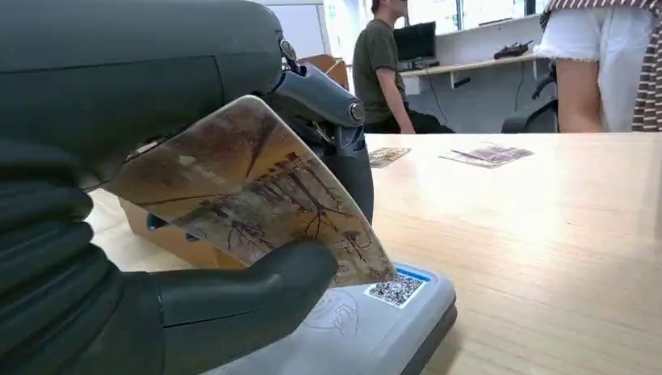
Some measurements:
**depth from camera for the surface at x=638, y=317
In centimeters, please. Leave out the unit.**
15.4

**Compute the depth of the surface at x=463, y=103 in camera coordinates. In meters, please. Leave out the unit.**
2.305

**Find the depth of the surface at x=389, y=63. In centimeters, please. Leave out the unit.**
177.7

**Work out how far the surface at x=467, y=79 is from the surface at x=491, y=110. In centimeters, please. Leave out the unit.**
25.0

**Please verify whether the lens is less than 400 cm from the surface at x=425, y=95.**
Yes

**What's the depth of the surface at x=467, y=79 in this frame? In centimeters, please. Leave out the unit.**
223.9

